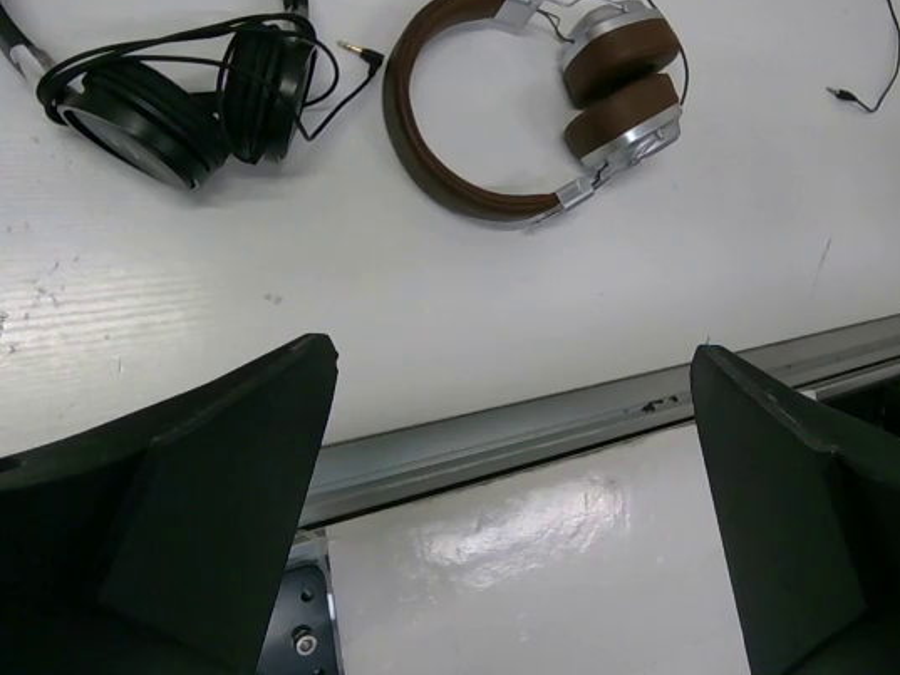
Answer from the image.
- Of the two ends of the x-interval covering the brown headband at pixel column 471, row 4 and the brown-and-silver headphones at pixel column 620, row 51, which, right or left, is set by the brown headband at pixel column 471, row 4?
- Left
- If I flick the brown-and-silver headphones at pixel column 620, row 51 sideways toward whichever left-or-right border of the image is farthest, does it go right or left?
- Left
